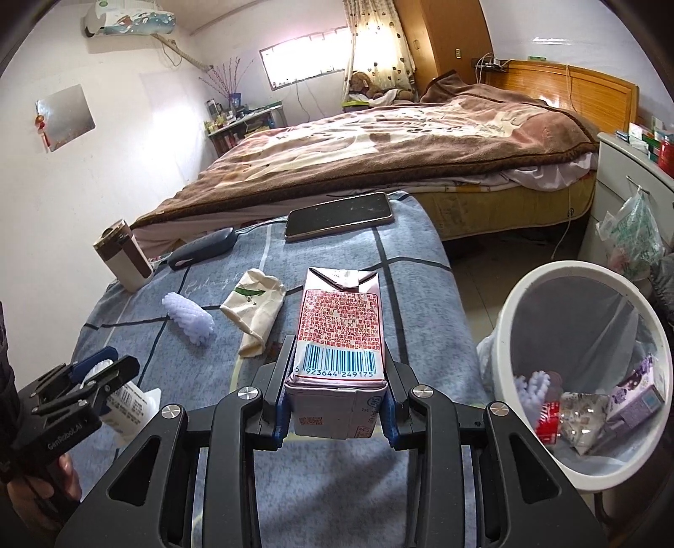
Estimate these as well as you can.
In terms of distance to the camera, which is greater: pixel (465, 123) or the bed at (400, 143)? Answer: Pixel (465, 123).
camera to the white trash bin at (527, 291) distance pls Answer: 20 centimeters.
From the camera's point of view, which is nearer: pixel (414, 200) or the pink milk carton at (339, 333)? Answer: The pink milk carton at (339, 333).
depth of pixel (220, 373) Answer: 23 centimeters.
what is distance of pixel (354, 163) to the camera Answer: 68 centimeters.
how far apart the pink milk carton at (339, 333) and the bed at (400, 143) Answer: 89 centimeters.
Between pixel (333, 264) and pixel (275, 345), what's closest to the camera? Answer: Pixel (275, 345).
how far away is pixel (268, 305) from the camera in this shot Answer: 24 centimeters.
